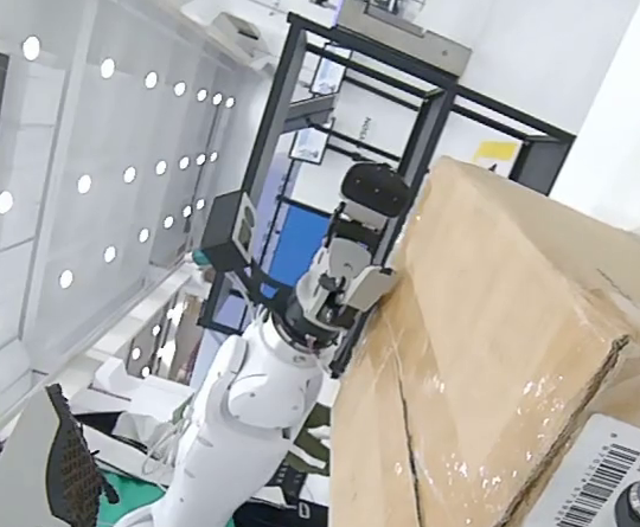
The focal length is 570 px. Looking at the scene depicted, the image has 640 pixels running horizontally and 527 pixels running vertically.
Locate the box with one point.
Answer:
(518, 322)

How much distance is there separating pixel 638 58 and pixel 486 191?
0.327m

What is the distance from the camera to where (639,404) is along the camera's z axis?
0.457 feet

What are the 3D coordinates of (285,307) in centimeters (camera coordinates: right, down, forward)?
(-4.1, 4.4, 51.4)

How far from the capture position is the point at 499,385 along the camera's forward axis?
0.618 feet

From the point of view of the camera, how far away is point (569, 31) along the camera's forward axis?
2626 mm

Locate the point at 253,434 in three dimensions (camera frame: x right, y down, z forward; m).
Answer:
(-0.079, 0.177, 0.573)

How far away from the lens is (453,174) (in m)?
0.355

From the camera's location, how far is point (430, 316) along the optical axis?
0.964 feet

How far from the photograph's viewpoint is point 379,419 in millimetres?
310

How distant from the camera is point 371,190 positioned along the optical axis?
0.492m

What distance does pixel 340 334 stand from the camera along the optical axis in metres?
0.497
